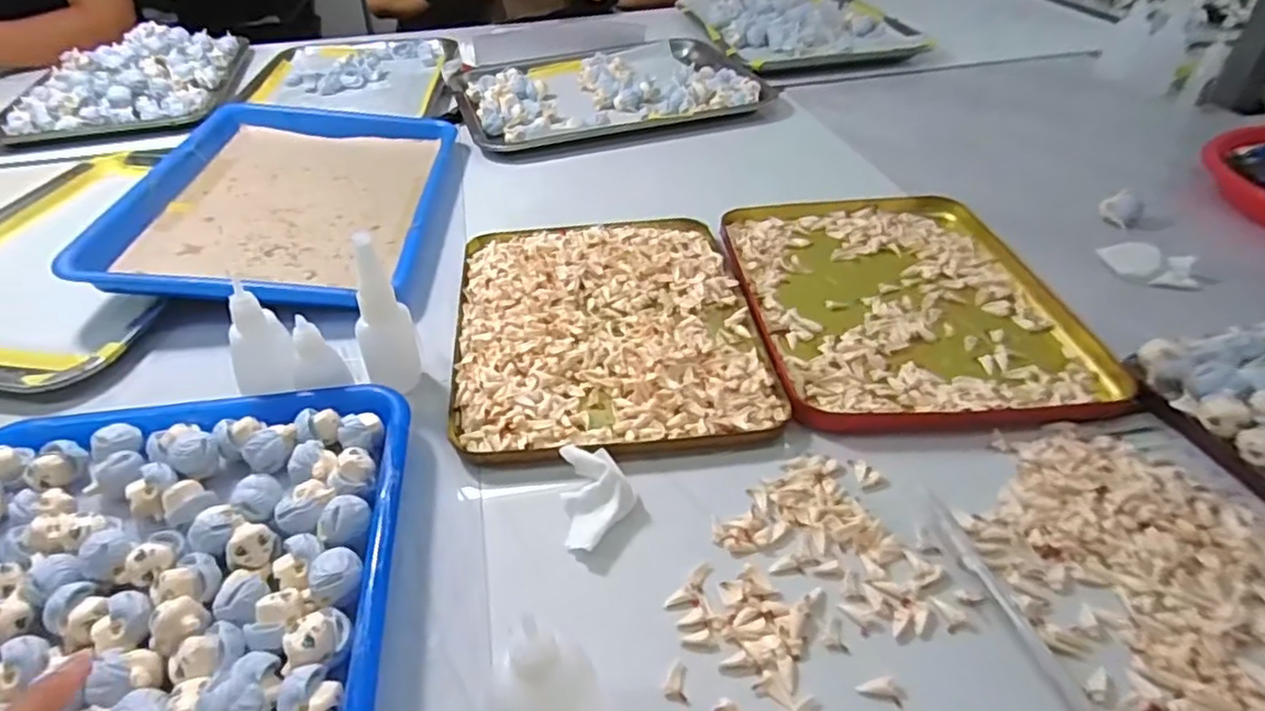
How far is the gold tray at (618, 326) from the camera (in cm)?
47.3
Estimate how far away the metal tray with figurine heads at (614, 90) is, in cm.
83.0
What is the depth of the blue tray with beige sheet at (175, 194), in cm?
60.9
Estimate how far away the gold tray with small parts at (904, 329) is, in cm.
48.5
